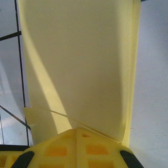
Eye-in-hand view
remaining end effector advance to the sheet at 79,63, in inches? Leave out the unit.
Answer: 0.5
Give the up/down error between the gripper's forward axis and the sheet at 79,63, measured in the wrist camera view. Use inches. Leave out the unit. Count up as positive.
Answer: 1.8
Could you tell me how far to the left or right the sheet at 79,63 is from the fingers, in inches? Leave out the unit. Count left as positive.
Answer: -0.1
